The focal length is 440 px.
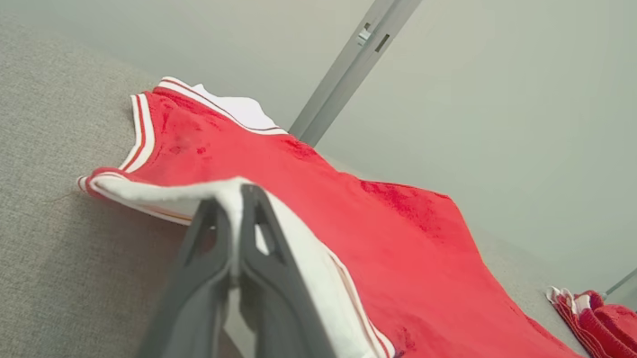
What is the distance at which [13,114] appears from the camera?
26.5 centimetres

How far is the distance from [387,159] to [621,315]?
47.8 cm

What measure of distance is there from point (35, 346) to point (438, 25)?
0.811 metres

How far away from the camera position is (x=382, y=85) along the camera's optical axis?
86.6cm

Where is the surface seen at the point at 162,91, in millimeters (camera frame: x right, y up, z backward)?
(-146, 84, -397)

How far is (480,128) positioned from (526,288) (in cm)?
46.4

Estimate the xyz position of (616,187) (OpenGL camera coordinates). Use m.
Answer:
(0.665, -0.018, -1.141)

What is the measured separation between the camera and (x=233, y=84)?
790 mm

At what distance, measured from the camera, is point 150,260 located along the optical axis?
24.4 centimetres

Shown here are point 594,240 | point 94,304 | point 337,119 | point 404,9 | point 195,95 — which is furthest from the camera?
point 594,240

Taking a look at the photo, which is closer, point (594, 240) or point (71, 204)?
point (71, 204)

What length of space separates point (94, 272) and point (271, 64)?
2.059ft

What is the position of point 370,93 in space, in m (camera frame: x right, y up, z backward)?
(0.095, 0.165, -0.871)

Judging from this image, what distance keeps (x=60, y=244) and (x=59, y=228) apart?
0.010 meters

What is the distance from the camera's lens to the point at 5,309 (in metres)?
0.175

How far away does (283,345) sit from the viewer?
0.225 ft

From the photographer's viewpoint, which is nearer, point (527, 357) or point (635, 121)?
point (527, 357)

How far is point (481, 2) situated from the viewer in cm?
82.3

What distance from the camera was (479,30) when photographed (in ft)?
2.799

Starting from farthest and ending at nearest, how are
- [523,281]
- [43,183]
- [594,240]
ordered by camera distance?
1. [594,240]
2. [523,281]
3. [43,183]

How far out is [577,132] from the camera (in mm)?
1029

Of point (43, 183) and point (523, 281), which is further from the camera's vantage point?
point (523, 281)

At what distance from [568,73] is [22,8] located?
3.277 feet
